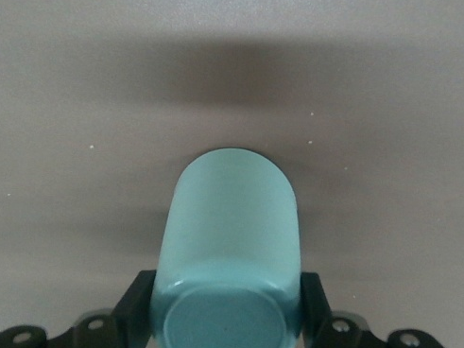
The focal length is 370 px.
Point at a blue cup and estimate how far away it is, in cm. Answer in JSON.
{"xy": [225, 302], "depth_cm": 12.6}
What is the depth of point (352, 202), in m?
0.204
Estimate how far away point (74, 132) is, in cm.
19.0
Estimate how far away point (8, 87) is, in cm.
18.1
